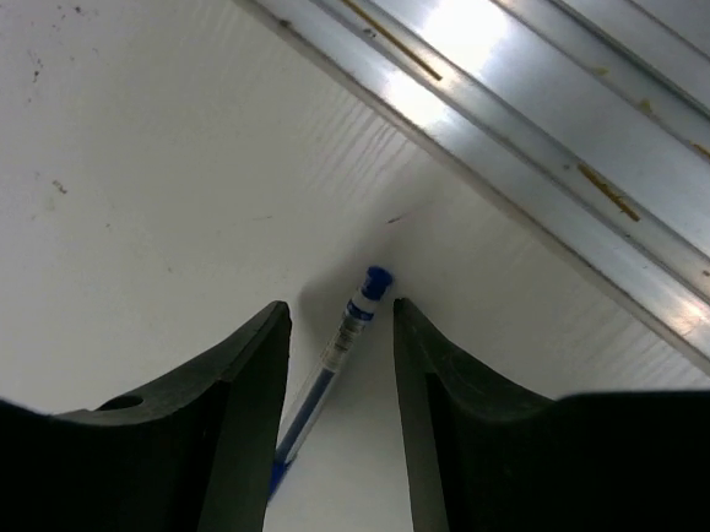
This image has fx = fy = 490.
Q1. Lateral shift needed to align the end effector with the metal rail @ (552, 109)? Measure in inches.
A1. 2.5 in to the right.

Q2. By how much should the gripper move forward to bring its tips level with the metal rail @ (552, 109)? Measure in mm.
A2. Roughly 40 mm.

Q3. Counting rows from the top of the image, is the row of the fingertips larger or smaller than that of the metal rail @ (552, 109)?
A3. Larger.

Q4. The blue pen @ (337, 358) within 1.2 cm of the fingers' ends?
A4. No.

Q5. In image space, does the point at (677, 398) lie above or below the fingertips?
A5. Below.

